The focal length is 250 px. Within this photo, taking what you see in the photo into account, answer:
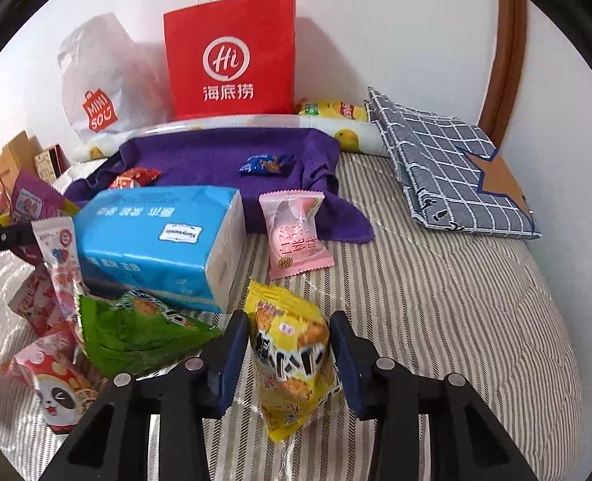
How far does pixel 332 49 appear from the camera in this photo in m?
0.387

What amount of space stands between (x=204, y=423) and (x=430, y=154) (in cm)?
41.1

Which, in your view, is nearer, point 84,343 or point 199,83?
point 84,343

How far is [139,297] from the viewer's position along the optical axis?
4.85 inches

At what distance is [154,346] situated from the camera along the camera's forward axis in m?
0.114

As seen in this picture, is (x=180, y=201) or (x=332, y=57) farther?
(x=332, y=57)

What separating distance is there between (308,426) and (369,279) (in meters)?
0.127

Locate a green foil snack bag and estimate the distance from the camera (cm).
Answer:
(132, 333), 10.4 cm

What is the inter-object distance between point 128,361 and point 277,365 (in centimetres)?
9.3

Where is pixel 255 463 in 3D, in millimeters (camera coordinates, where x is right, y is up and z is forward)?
(-22, -125, 95)

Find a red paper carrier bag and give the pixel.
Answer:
(230,56)

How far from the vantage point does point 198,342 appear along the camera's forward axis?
139 mm

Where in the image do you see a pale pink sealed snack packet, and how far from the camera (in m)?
(296, 232), 0.195 m

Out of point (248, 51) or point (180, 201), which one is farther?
point (248, 51)

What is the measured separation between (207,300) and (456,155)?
1.371ft

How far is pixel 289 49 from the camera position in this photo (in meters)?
0.306

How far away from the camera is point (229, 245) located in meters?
0.170

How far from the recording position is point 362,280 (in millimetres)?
199

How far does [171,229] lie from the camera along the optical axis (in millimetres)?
144

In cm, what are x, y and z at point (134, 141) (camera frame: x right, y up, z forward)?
(-28.8, 18.3, 35.1)
